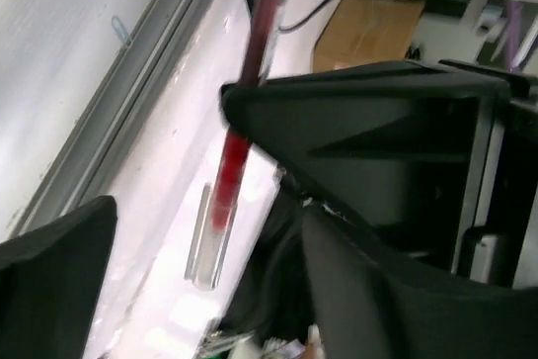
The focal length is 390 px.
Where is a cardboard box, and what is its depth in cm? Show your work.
Position in the image: (370, 29)
Edges: (324, 32), (410, 37)
Size in the image = √((410 - 324)² + (37 - 32)²) = 86 px
Physical size ≈ 16.3 cm
Distance from the camera = focal length × physical size / size in the image = 390 × 16.3 / 86 = 73.9 cm
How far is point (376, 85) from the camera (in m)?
0.123
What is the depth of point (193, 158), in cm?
44.5
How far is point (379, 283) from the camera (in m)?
0.075
